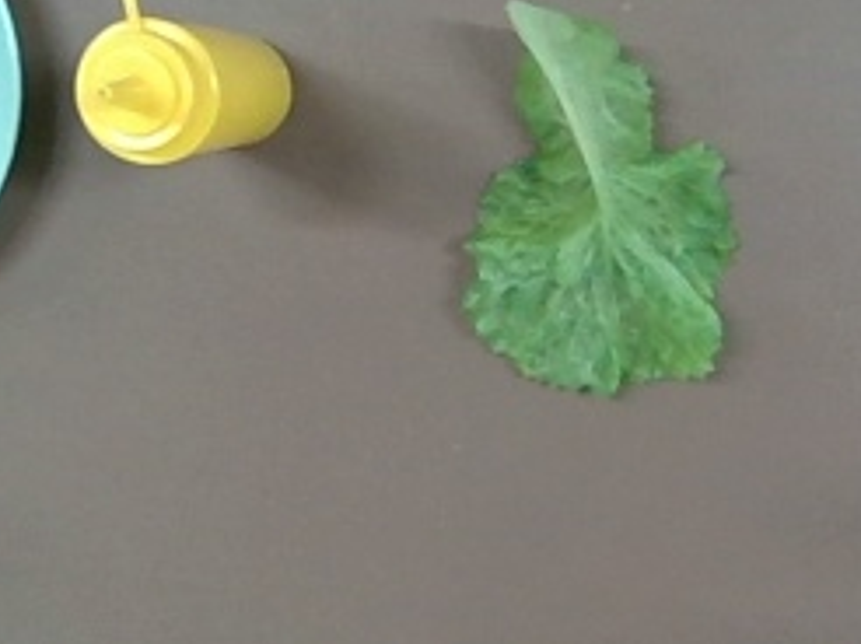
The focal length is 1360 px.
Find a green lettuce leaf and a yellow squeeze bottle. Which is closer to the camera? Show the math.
Green lettuce leaf: at (600, 246), depth ≈ 56.9 cm
Yellow squeeze bottle: at (166, 89), depth ≈ 43.3 cm
Depths: 43.3 < 56.9
Closer: yellow squeeze bottle
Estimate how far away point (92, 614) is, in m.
0.63
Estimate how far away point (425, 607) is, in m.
0.62
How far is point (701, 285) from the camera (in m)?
0.59
